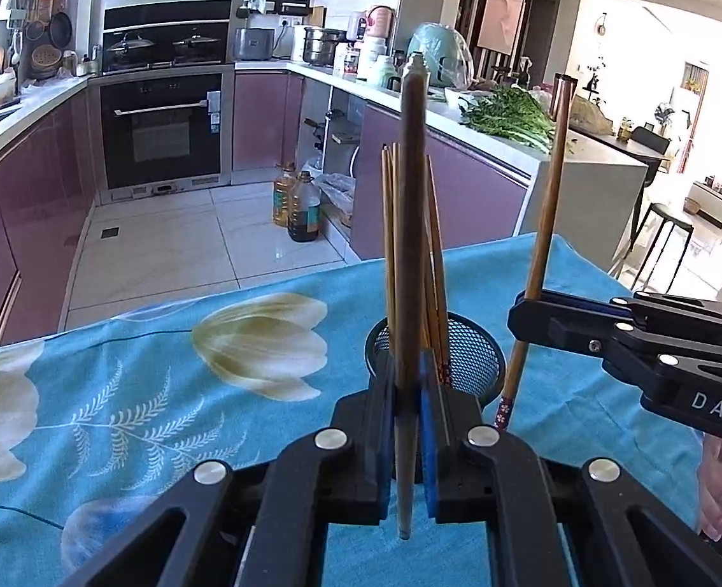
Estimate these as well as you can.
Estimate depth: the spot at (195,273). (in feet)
Roughly 5.4 ft.
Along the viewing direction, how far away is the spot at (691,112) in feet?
Roughly 12.6 ft.
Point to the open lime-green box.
I can't find the open lime-green box in this picture.
